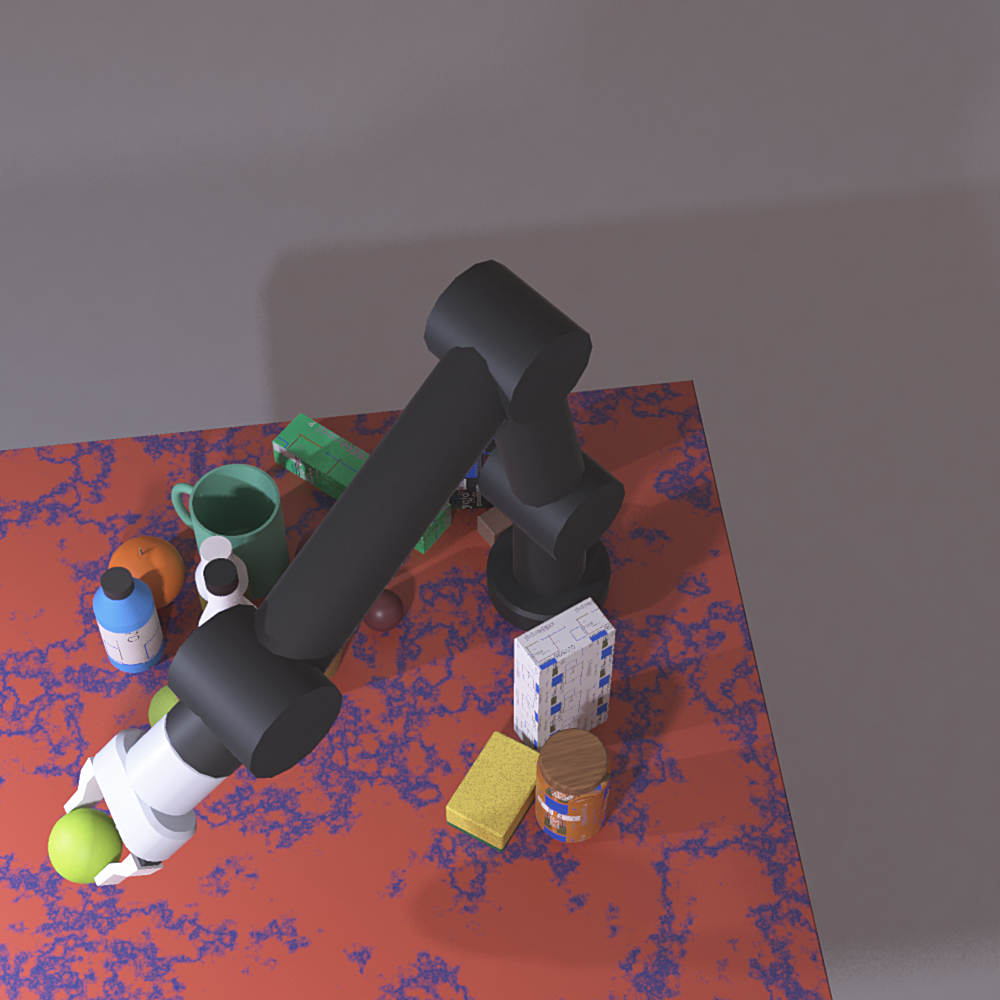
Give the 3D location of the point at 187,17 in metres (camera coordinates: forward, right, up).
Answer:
(3.554, -0.534, 0.824)

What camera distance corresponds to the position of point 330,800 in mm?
1965

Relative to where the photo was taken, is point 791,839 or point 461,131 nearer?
point 791,839

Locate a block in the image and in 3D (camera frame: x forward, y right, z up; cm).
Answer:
(492,524), at (210.6, -0.8, -2.5)

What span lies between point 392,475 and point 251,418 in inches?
57.34

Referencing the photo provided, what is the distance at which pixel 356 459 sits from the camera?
84.30 inches

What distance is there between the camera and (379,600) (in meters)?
2.039

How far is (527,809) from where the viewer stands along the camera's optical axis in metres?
1.954

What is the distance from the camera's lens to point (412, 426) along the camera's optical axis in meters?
1.663

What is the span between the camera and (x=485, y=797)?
1928mm

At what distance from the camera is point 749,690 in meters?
2.031

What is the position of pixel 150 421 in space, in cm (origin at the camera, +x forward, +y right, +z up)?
(307.2, -51.6, 11.6)

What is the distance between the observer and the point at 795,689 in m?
2.817

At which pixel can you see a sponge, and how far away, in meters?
(495,792), 1.931 meters

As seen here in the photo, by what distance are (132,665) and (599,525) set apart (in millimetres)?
478

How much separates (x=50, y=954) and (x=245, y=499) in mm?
486

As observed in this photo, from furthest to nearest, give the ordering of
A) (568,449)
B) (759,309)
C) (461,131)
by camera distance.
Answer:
(461,131) → (759,309) → (568,449)

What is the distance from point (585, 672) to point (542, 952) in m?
0.255

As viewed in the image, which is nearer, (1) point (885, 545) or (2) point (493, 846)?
(2) point (493, 846)
